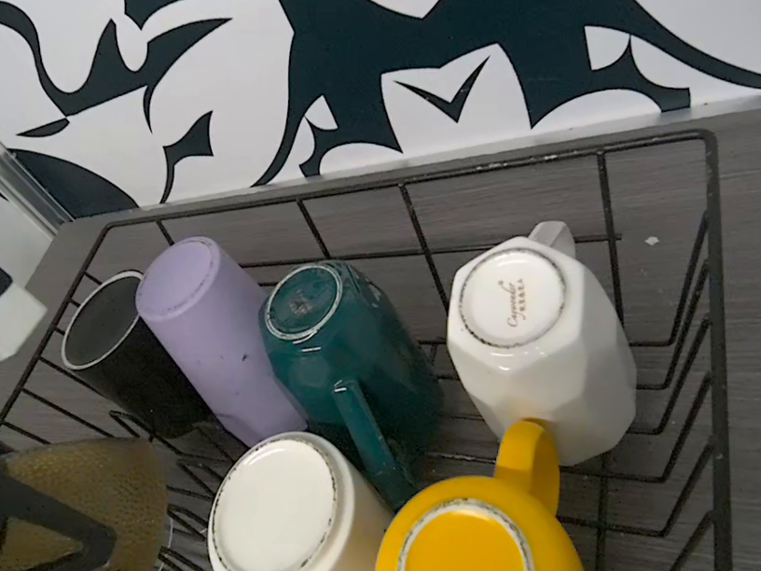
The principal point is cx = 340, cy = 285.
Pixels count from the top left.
> Using a camera-centered coordinate system with x right, y up, z backward, where is the lilac tumbler, in millimeters?
(-61, 1, -359)
